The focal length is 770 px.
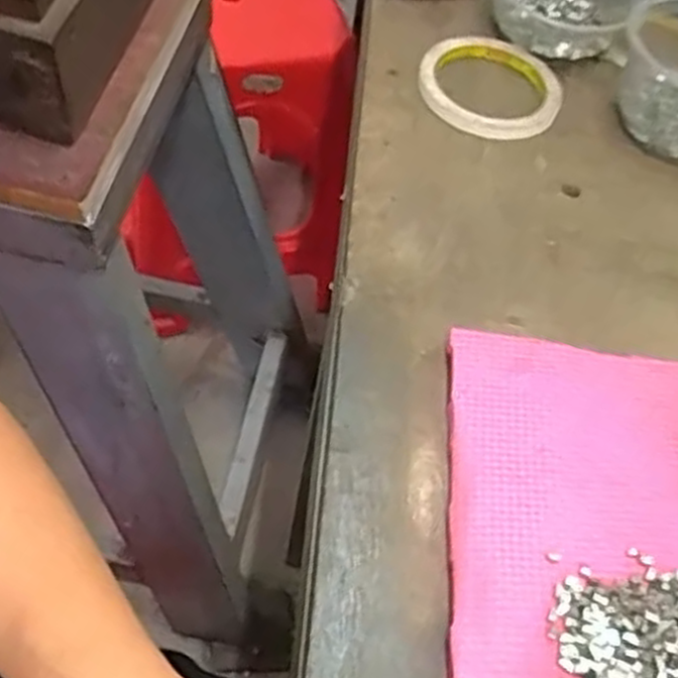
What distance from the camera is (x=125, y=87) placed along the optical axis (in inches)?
21.63

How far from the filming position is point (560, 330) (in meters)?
0.435

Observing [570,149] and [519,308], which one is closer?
[519,308]

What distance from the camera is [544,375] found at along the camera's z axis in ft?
1.283

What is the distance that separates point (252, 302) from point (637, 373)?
25.72 inches

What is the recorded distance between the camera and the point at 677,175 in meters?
0.510

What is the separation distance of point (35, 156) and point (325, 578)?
1.120 feet

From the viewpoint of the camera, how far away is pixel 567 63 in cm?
55.8

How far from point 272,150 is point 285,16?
0.318 metres

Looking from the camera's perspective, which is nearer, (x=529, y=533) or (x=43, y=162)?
(x=529, y=533)

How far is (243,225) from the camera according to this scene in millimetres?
870

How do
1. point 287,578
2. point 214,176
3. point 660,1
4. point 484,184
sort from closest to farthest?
point 484,184, point 660,1, point 214,176, point 287,578

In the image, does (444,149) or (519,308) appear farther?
(444,149)

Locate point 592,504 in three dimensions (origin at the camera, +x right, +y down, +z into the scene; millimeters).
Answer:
(118, 77, 352)

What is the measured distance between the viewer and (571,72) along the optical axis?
1.861 ft

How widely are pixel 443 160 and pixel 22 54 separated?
26.1 cm

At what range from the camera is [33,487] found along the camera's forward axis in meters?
0.328

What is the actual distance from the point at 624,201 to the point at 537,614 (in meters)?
0.280

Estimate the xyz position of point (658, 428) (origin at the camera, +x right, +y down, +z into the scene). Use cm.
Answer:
(15.9, 4.5, 38.1)

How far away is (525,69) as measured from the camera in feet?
1.785

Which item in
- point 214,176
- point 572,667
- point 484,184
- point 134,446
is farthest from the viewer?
point 214,176

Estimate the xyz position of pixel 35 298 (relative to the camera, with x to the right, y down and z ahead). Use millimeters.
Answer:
(-226, -30, 575)

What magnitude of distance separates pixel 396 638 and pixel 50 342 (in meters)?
0.408
